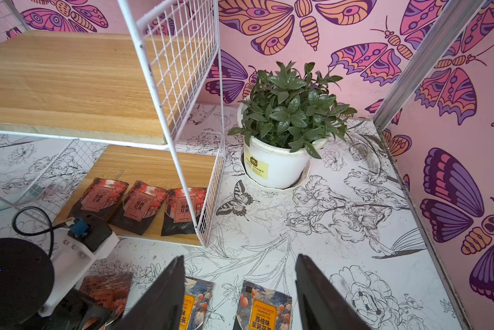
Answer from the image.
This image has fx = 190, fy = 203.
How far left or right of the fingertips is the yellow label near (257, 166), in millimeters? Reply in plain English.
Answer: The horizontal offset in the image from the tool tip to the yellow label near (257, 166) is 30 millimeters to the right.
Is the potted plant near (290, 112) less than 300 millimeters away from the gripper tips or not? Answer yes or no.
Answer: yes
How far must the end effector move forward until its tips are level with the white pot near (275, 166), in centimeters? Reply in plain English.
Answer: The forward distance from the fingertips along the gripper's axis to the white pot near (275, 166) is 23.1 centimeters.
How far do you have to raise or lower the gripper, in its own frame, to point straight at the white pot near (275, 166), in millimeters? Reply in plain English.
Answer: The gripper's vertical error to the white pot near (275, 166), expressed in its own frame, is 67 millimeters down.
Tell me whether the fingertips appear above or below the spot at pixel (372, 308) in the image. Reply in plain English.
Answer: The fingertips appear above the spot at pixel (372, 308) in the image.
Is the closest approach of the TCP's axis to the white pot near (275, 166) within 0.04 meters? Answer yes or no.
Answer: no
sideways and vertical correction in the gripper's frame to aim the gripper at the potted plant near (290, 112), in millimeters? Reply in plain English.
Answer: To center the potted plant near (290, 112) on the tool axis, the gripper moves 66 millimeters to the right and 30 millimeters up.
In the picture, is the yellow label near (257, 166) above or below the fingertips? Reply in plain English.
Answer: The yellow label near (257, 166) appears above the fingertips in the picture.
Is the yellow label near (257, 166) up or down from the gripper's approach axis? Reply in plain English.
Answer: In the end effector's frame, the vertical direction toward the yellow label near (257, 166) is down.
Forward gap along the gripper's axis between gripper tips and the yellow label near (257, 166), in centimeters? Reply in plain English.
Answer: The remaining forward travel before the fingers are even with the yellow label near (257, 166) is 25.3 centimeters.
